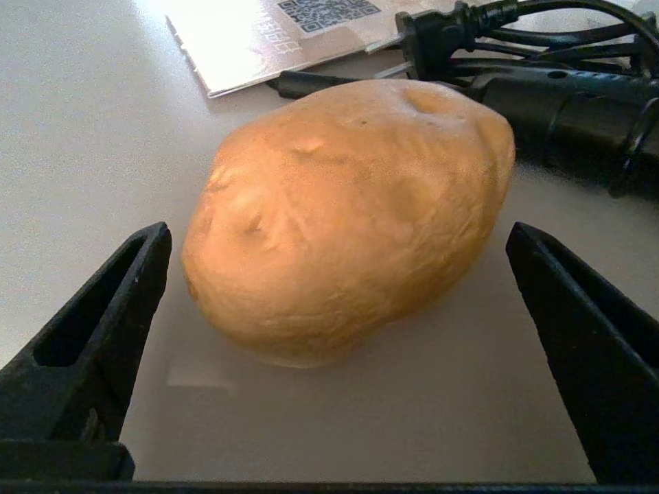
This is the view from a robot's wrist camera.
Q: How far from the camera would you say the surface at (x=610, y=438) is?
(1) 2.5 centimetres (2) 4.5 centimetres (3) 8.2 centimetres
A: (3) 8.2 centimetres
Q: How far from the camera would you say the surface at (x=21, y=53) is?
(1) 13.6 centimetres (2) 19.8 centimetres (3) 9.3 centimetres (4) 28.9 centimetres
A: (2) 19.8 centimetres
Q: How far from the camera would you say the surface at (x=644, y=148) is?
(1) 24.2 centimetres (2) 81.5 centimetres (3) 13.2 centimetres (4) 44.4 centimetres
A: (3) 13.2 centimetres
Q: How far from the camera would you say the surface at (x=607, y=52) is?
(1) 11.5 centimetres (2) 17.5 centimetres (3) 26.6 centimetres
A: (2) 17.5 centimetres
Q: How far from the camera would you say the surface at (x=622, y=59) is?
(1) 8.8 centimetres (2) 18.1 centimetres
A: (2) 18.1 centimetres
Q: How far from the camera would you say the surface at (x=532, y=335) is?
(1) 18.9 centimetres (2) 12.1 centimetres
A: (2) 12.1 centimetres
